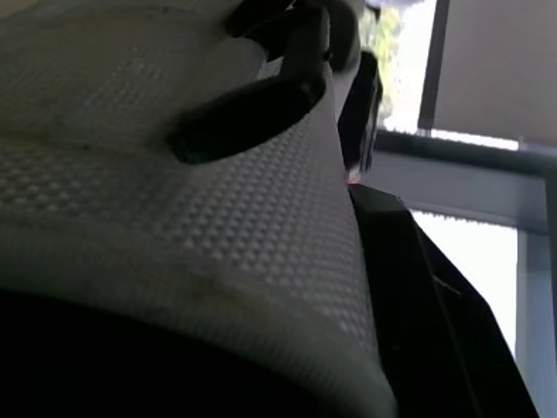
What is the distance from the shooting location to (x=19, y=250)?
62mm

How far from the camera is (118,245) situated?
2.40 inches

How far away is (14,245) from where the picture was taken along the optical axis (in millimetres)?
62

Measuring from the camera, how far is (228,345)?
0.06 meters

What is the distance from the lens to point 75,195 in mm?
64

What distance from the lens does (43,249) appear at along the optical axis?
0.201 ft

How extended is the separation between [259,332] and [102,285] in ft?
0.06

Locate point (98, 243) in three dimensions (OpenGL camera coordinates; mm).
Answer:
(-20, -4, -61)

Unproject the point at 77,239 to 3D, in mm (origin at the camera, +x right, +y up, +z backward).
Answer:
(-23, -3, -61)

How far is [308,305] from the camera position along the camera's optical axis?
63mm

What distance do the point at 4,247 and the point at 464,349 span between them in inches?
2.11

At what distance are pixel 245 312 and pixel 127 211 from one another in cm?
1.8

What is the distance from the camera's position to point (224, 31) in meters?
0.10

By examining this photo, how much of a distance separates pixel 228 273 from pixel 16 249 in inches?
0.95

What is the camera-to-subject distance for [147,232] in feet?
0.20

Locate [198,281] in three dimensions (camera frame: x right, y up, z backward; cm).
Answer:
(-0.9, -0.8, -6.0)
